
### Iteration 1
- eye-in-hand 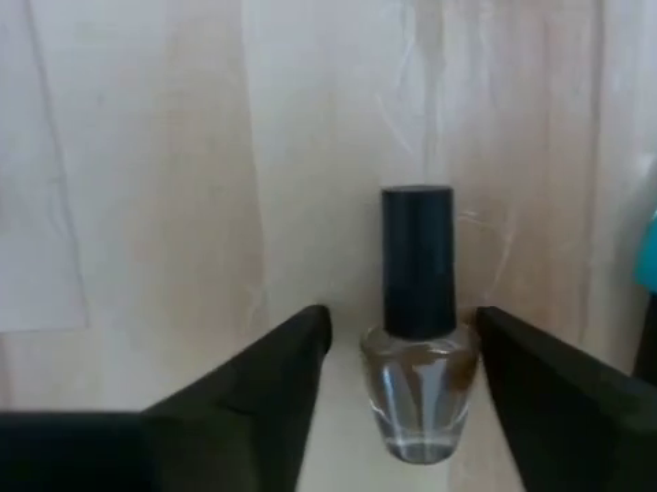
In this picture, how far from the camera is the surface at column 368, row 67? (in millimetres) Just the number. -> 90

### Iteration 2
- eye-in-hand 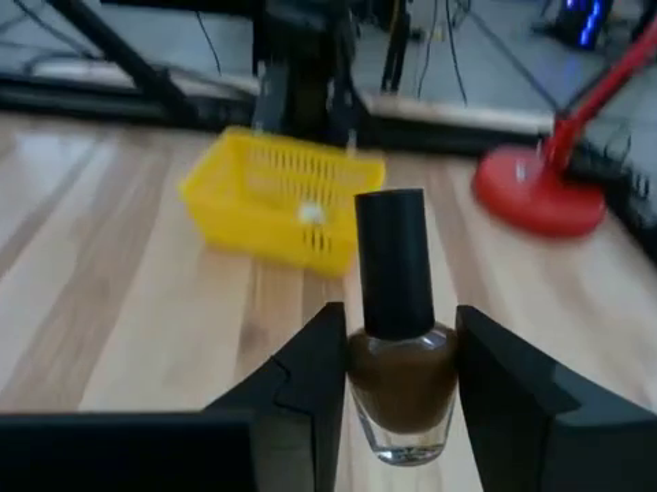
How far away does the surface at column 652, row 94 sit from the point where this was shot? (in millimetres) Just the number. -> 3422
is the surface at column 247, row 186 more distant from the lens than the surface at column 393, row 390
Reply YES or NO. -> YES.
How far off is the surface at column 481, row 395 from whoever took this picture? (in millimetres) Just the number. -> 80
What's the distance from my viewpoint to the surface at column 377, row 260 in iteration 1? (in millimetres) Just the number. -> 99
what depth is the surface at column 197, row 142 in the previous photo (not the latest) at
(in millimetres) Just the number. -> 95
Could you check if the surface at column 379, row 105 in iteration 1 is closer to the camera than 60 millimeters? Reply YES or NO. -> NO.
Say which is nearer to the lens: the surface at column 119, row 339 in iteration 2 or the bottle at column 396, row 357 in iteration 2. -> bottle at column 396, row 357 in iteration 2
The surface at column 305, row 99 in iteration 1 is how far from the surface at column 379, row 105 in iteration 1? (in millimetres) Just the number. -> 15
